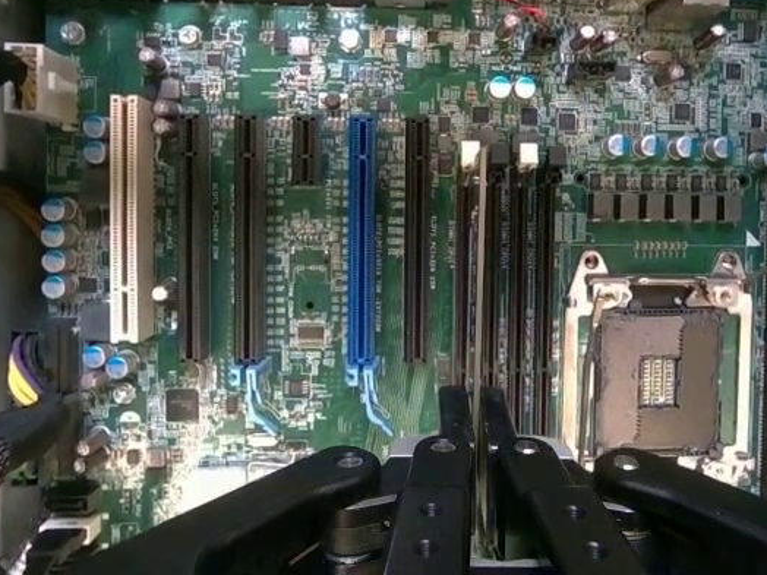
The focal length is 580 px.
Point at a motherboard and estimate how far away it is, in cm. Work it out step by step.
Location: (327, 215)
Endpoints: (48, 273), (762, 260)
Span in pixels = √((762 − 48)² + (273 − 260)²) = 714 px
True span ≈ 27.1 cm
Depth = focal length × true span ÷ span in pixels = 580 × 27.1 ÷ 714 = 22.0 cm
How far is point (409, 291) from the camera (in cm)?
21.0
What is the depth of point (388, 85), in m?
0.216
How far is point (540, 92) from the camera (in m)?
0.220
